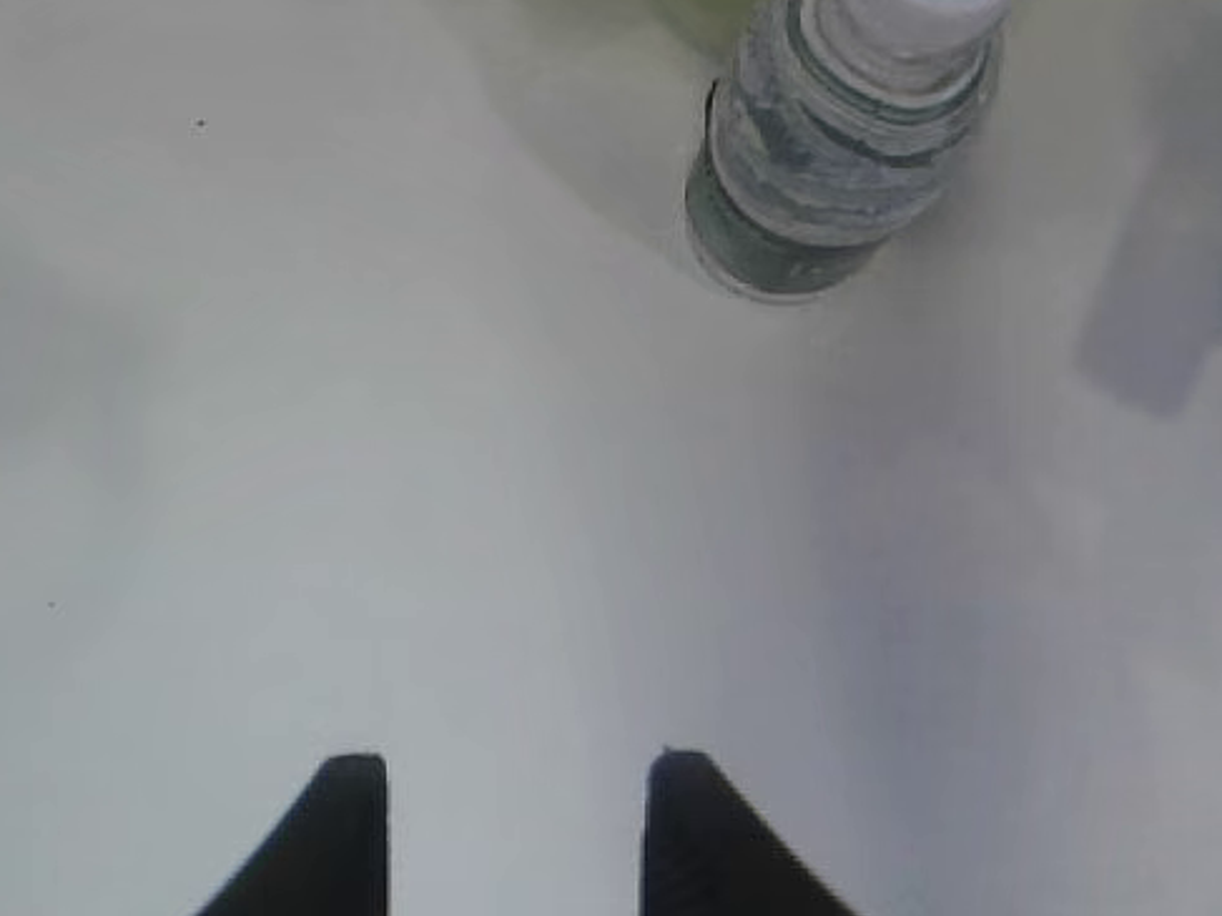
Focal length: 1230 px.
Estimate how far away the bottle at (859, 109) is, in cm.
27.0
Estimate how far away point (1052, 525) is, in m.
0.378
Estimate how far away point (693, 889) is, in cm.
9.4
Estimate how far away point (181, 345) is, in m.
0.402
